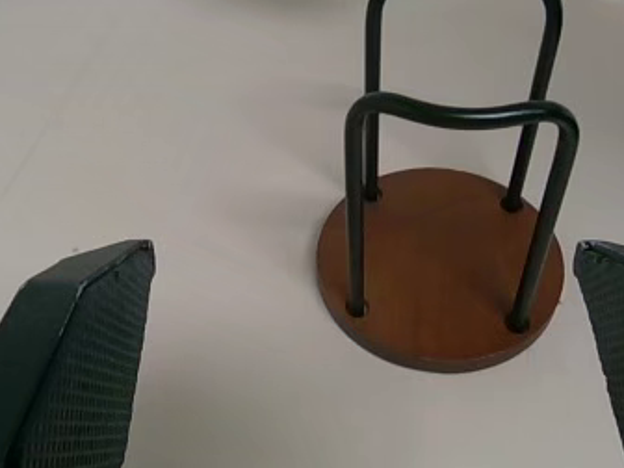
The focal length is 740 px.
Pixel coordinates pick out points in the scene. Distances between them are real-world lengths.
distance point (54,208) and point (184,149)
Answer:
It's about 7.0 centimetres.
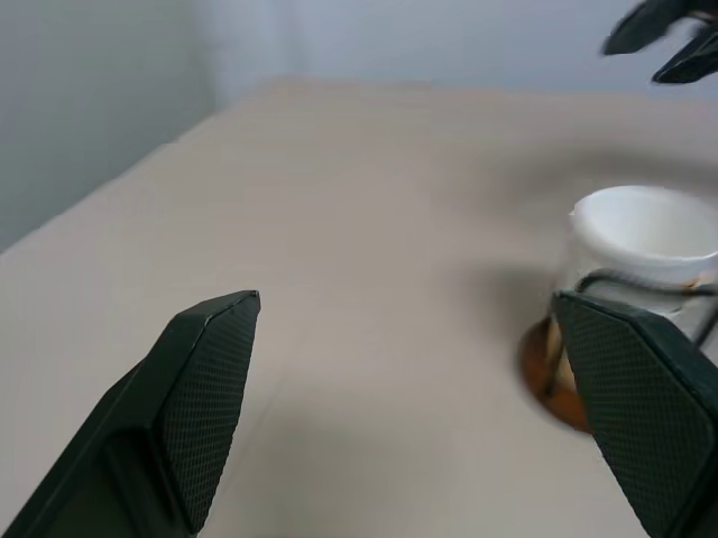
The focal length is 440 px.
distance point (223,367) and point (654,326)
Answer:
It's about 7.5 centimetres.
